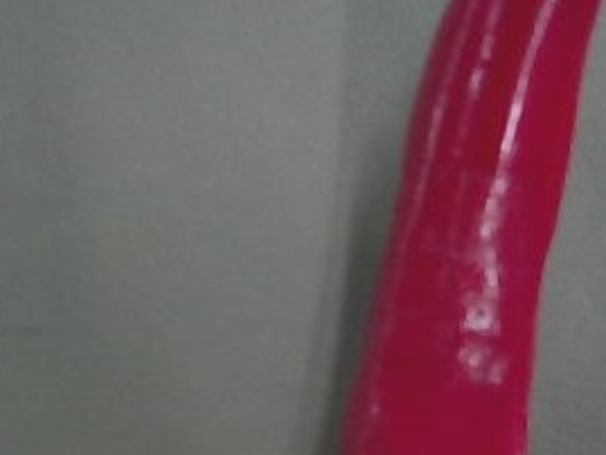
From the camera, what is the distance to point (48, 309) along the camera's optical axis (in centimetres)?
17.3

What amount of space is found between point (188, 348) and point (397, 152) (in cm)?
4.7

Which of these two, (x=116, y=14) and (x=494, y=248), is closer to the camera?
(x=494, y=248)

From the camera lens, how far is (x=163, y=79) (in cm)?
17.9

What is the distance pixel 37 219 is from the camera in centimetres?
17.6

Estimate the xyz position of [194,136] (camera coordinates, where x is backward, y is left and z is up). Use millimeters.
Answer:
(-177, 18, 15)

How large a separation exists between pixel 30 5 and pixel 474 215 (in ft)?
0.272

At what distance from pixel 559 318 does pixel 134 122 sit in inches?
3.04

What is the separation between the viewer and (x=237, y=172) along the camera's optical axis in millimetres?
176

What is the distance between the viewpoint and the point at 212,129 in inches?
6.99

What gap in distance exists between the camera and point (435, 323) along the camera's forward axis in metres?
0.158

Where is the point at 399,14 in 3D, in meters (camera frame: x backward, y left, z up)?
(-0.180, -0.016, 0.035)

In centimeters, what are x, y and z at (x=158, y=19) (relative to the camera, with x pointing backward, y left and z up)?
(-18.1, 2.4, 3.5)

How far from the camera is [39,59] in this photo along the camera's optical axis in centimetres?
18.0

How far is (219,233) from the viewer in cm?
17.5

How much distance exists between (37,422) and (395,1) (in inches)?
3.62

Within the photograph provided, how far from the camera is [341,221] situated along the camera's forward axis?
0.572 ft

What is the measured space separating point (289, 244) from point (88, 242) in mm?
33

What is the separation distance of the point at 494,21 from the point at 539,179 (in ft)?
0.084
